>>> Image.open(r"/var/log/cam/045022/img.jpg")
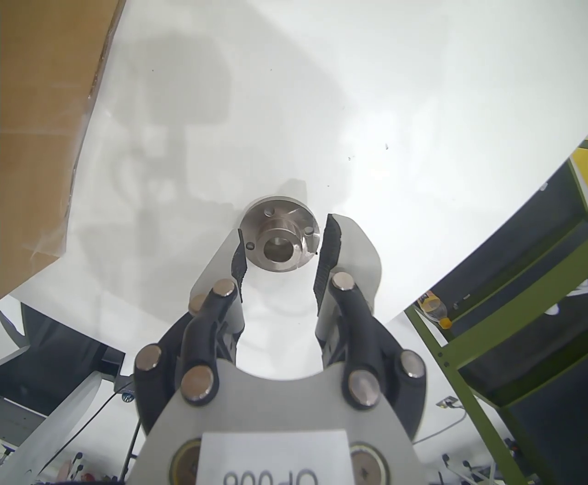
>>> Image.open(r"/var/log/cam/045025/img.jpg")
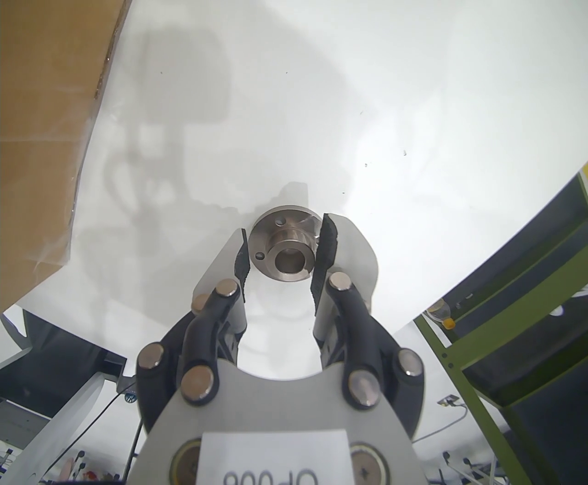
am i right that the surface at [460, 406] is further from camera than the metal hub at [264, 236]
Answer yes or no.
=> yes
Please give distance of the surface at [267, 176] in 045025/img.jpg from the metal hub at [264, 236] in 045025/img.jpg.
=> 0.037 m
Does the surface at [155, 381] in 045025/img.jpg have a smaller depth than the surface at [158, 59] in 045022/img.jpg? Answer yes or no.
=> yes
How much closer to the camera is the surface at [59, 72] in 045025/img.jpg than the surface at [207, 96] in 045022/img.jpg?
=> 0.037 m
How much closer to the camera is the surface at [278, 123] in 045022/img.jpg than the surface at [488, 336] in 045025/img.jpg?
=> 0.322 m
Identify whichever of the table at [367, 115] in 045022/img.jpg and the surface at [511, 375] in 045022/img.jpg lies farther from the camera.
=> the surface at [511, 375] in 045022/img.jpg
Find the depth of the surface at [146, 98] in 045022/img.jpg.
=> 0.123 m
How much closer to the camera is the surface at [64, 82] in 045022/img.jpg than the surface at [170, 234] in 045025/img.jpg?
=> 0.056 m
